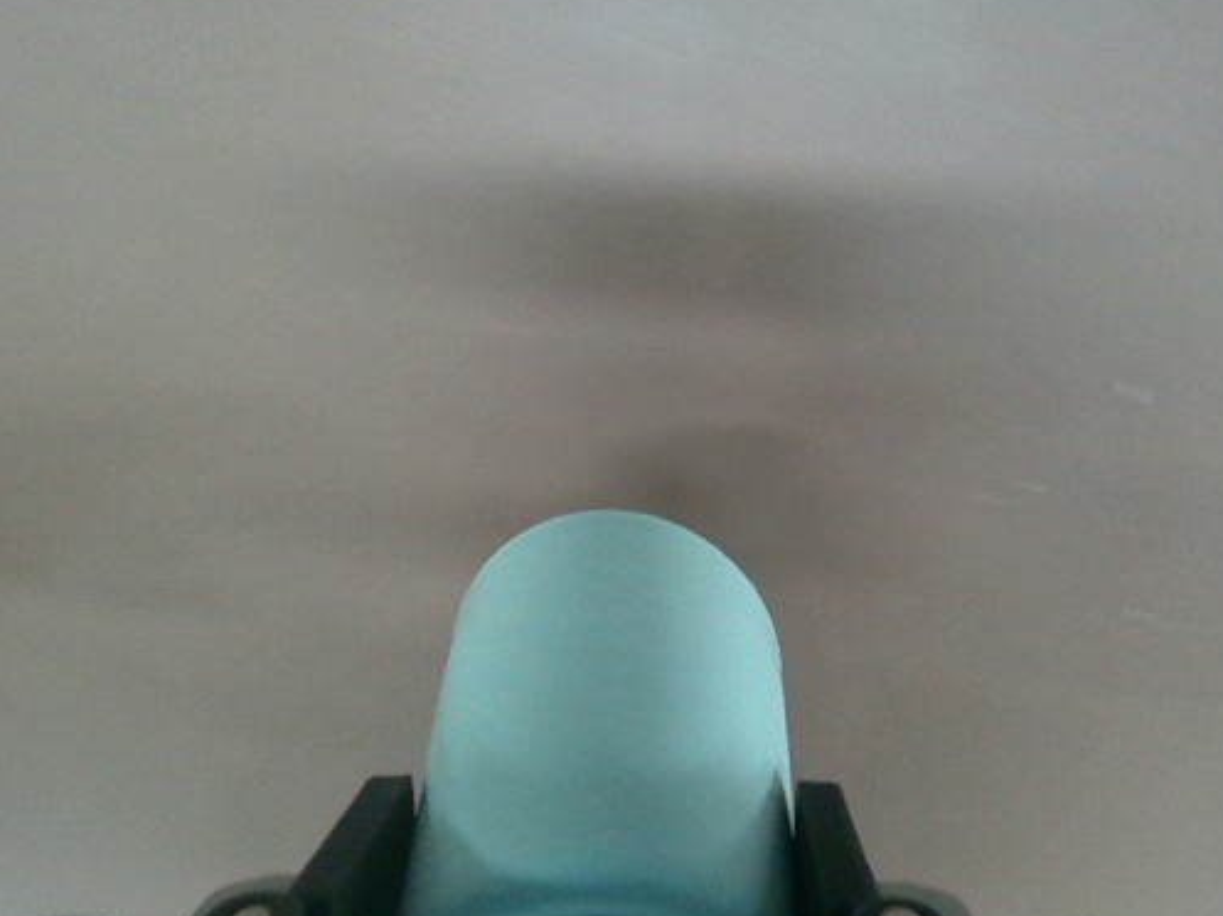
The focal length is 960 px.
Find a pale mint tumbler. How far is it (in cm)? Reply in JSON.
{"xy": [599, 892], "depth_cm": 11.8}
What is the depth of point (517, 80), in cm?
26.5
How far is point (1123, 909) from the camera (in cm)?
36.7
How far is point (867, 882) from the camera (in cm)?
12.3
